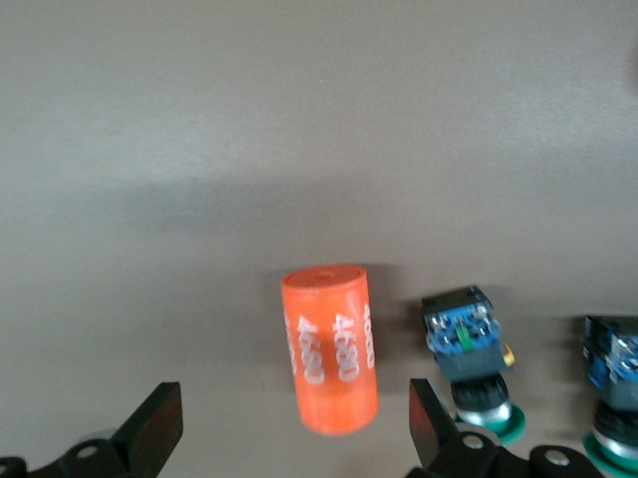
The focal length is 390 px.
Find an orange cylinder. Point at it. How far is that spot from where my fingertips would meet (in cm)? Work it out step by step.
Where the fingertips would meet: at (297, 389), depth ~ 16.4 cm
Orange cylinder: at (326, 304), depth ~ 18.6 cm
Ahead = object depth - fingertip depth = 18.6 - 16.4 = 2.2 cm
Right of the fingertips ~ 1.2 cm
Down from the fingertips ~ -3.3 cm
Distance = sqrt(ahead**2 + right**2 + down**2) = sqrt(2.2**2 + 1.2**2 + (-3.3)**2) = 4.1 cm
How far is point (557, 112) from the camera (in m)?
0.193
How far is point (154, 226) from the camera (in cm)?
24.3
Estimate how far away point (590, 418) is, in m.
0.225
